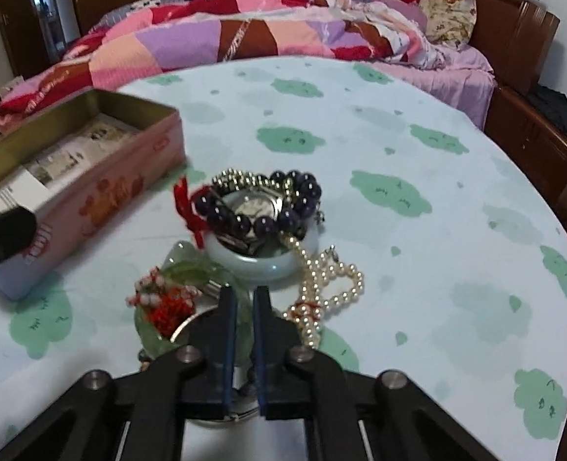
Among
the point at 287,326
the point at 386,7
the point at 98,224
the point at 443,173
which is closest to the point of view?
the point at 287,326

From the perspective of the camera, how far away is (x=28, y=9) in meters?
1.831

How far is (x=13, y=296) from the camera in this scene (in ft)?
0.440

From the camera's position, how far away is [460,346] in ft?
0.482

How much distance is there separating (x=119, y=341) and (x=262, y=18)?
3.494 feet

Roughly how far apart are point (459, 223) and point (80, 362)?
27.7 cm

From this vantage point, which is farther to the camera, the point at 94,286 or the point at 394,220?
the point at 394,220

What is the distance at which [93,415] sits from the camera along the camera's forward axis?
0.161ft

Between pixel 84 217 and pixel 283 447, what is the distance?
186 millimetres

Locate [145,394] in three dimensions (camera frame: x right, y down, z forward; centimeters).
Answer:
(-3.2, 4.0, 5.9)

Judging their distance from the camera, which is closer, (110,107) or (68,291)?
(68,291)

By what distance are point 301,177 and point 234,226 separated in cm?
6.2

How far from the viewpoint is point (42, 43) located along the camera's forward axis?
231.4cm

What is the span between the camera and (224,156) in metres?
0.259

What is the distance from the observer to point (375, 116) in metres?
0.314

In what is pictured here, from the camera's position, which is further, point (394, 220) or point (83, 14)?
point (83, 14)

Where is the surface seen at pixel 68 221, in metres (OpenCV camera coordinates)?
(-0.141, -0.005, 0.161)

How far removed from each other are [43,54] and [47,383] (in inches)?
171.11

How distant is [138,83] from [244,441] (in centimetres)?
44.1

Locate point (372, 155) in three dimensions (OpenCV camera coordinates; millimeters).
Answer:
(84, -68, 266)

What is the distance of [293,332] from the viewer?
0.095 meters

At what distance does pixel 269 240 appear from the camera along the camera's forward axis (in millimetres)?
173

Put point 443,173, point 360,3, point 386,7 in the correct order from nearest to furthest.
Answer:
point 443,173, point 386,7, point 360,3
